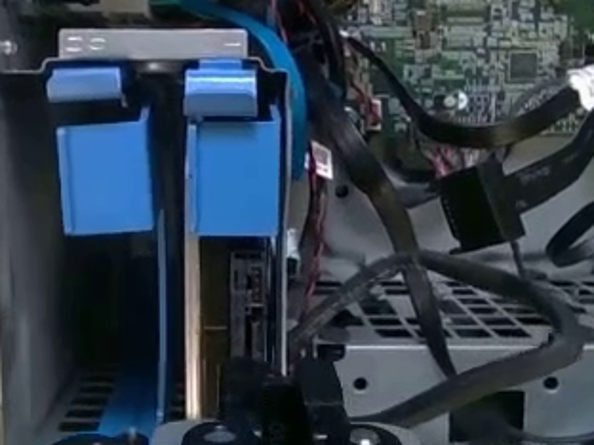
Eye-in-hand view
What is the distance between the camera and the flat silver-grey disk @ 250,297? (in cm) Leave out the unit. 18.6
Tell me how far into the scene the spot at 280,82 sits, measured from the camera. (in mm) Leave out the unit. 177
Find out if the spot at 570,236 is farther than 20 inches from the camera no
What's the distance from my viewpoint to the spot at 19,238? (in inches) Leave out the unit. 7.7
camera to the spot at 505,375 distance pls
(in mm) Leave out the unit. 250
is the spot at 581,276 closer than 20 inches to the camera yes
